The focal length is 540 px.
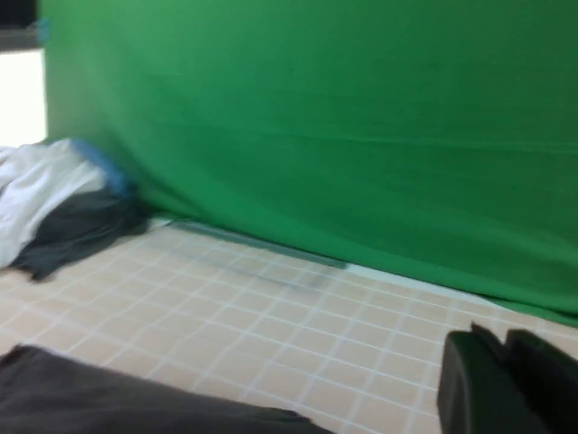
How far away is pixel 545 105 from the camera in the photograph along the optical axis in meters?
0.58

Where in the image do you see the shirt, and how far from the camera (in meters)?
(76, 398), 0.469 meters

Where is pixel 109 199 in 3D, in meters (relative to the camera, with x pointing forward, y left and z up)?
(0.808, 0.264, 0.026)

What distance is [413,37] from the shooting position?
0.62 metres

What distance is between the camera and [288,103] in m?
0.72

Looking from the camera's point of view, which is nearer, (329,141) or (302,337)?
(302,337)

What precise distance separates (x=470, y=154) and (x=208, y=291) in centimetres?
35.2

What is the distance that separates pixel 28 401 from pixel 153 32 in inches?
20.86

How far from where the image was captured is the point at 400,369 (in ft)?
1.77

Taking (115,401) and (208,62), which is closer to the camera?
(115,401)

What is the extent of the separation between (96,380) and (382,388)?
267 millimetres

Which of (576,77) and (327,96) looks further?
(327,96)

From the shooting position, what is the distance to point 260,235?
2.664 ft

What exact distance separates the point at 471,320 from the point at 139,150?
1.831 feet

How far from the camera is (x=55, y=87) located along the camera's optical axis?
36.31 inches

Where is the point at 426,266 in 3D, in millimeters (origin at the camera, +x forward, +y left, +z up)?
(711, -179, -65)

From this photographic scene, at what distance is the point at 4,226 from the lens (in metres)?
0.72

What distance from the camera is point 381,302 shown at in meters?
0.66
